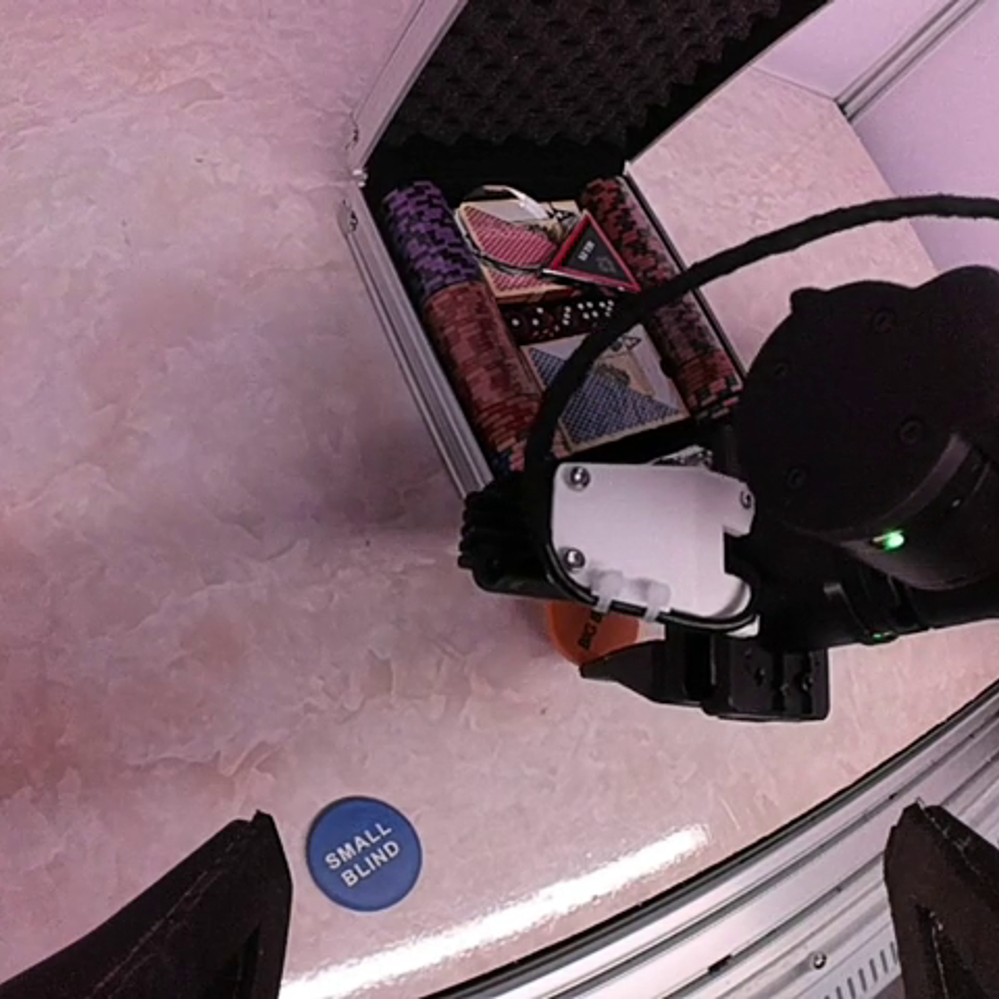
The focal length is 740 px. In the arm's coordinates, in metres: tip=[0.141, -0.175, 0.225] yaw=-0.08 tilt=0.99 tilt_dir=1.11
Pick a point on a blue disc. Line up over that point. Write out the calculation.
Blue disc: pixel (363, 848)
Where the gripper would land: (318, 827)
Error right in the picture ≈ 0.020 m
Error up in the picture ≈ -0.007 m
Picture right, in the arm's axes = (cos(yaw), sin(yaw)) = (cos(-0.08), sin(-0.08)) = (0.997, -0.080)
Picture up, in the arm's axes = (-sin(yaw), cos(yaw)) = (0.080, 0.997)
Move = error right × picture right + error up × picture up = 0.020 × (0.997, -0.080) + (-0.007) × (0.080, 0.997) = (0.019, -0.009) m
Goal = tip + move = (0.141, -0.175) + (0.019, -0.009) = (0.160, -0.184) m
Length of the move = √(0.019² + (-0.009)²) = 0.021 m
Lined up to begin with (within 0.02 m)? 0.021 ≥ 0.02, so no
